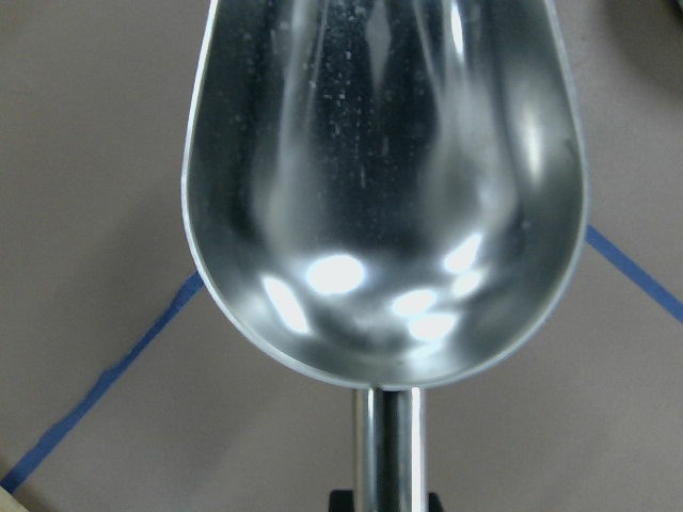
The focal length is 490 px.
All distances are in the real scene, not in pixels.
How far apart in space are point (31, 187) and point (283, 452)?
8.58 inches

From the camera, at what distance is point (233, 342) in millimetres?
293

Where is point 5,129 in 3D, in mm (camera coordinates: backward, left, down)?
(-298, 204, -76)

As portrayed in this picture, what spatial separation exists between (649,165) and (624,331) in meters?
0.109

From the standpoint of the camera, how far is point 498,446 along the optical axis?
29.7 cm

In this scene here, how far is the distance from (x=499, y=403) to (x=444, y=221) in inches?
7.28

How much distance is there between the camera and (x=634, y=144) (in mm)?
322

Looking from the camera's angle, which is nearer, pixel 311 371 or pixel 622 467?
pixel 311 371

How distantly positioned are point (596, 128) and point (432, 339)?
0.246 metres

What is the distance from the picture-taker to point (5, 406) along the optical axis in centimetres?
28.1

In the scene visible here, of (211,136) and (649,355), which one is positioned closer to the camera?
(211,136)

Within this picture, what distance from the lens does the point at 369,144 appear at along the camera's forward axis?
15.8 cm

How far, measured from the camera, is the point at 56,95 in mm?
302

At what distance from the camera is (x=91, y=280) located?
29.2 cm

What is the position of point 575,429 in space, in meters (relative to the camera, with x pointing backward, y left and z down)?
(-0.301, -0.142, 0.107)

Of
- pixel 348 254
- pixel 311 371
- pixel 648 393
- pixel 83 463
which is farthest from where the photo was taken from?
pixel 648 393

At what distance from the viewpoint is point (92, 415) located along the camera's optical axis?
28.4cm

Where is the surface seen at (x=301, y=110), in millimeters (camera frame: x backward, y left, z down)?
(-158, 13, -46)

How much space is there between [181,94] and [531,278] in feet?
0.807

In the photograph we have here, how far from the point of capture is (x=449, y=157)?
159mm

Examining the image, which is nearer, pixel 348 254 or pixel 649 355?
pixel 348 254

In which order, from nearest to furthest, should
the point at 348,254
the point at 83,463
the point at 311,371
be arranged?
the point at 311,371
the point at 348,254
the point at 83,463

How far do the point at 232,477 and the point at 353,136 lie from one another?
221 mm
